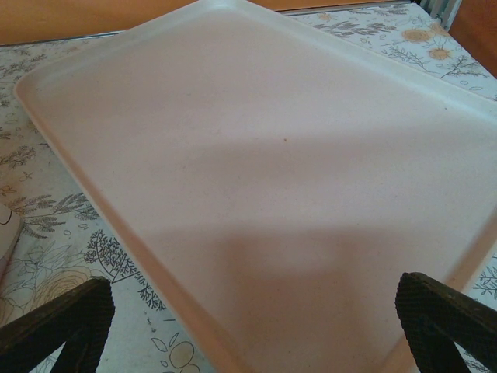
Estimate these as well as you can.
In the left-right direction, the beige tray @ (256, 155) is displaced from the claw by 0.003 meters to the right.
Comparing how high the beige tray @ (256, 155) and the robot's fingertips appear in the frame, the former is higher.
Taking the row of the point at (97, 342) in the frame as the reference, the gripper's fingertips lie above it.
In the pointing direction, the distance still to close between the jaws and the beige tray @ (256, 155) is 0.143 meters.
